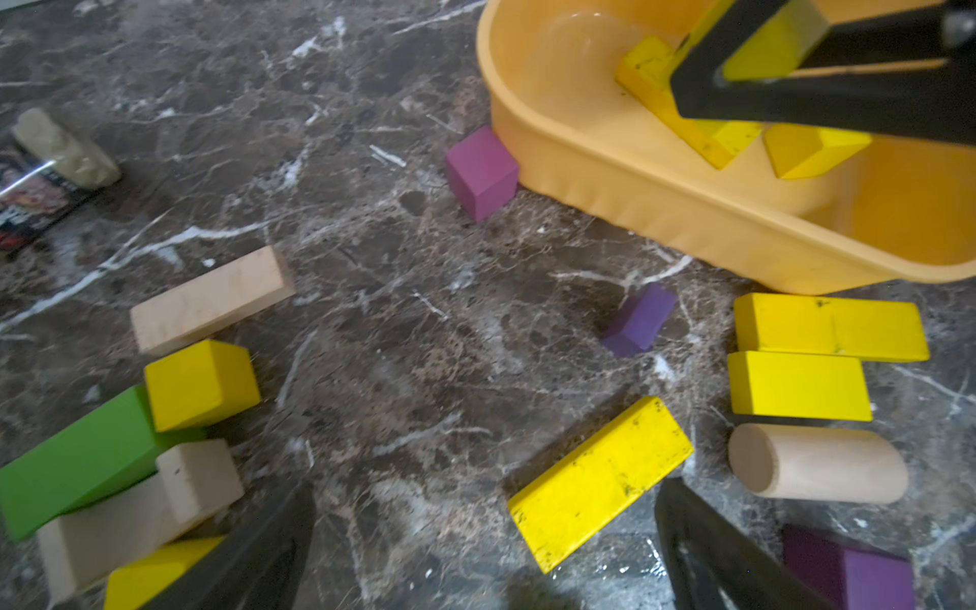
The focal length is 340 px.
Query: Reading the camera's view from left to right, is the gripper reached before the yellow cube near 201,384?
Result: no
Query: Suppose the magenta cube near 483,168 and the yellow cube near 201,384 switched positions. On which side of the magenta cube near 483,168 would the yellow cube near 201,384 then be, left or right?
Result: right
Query: If the yellow bar near 876,331 and the magenta cube near 483,168 exchange spots in this image, where does the yellow bar near 876,331 sit relative to the magenta cube near 483,168, right or left?
Result: left
Query: If this photo were flipped upside down, would the magenta cube near 483,168 appear above the yellow cube near 201,384?
Result: no
